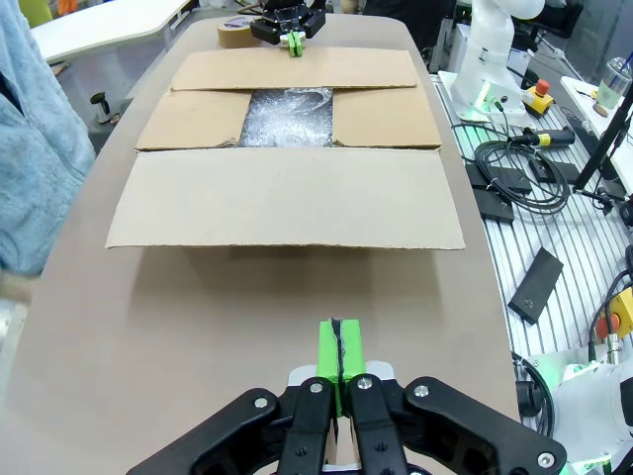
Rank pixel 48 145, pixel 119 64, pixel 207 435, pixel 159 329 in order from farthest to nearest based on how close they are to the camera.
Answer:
pixel 119 64
pixel 48 145
pixel 159 329
pixel 207 435

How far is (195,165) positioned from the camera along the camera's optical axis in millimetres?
358

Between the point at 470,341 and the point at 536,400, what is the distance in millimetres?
198

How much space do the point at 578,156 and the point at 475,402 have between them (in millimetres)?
971

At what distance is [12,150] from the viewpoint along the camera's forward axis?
15.80 inches

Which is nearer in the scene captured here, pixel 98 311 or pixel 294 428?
pixel 294 428

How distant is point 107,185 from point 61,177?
153mm

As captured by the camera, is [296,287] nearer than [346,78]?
Yes

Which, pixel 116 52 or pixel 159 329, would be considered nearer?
pixel 159 329

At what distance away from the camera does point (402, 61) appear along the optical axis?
0.480m

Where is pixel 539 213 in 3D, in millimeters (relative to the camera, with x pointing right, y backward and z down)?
(446, -615, -57)

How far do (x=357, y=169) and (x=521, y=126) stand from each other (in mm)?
705

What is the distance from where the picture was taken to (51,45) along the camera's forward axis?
952 millimetres

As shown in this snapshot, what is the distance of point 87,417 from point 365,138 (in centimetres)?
43.6

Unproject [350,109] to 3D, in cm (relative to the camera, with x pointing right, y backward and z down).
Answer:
(4.4, -42.0, -16.3)

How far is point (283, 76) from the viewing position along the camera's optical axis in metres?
0.455

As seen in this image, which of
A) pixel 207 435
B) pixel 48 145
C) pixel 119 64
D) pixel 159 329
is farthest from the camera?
pixel 119 64

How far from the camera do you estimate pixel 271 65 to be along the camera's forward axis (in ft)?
1.551

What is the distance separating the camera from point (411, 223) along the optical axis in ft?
1.036

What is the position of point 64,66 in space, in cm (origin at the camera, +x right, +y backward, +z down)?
(-257.4, -271.3, -180.1)

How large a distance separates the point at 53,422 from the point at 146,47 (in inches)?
140.91

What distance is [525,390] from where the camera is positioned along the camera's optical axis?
42.2 cm

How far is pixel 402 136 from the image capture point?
1.270ft
